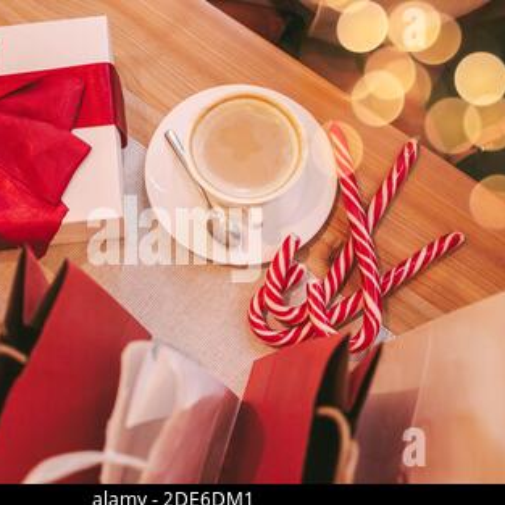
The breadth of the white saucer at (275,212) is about 149 mm.
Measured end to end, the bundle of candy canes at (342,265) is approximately 186 mm.
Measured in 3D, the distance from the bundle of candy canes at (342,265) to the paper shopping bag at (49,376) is 279 mm.
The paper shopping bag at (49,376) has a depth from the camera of 591 mm.
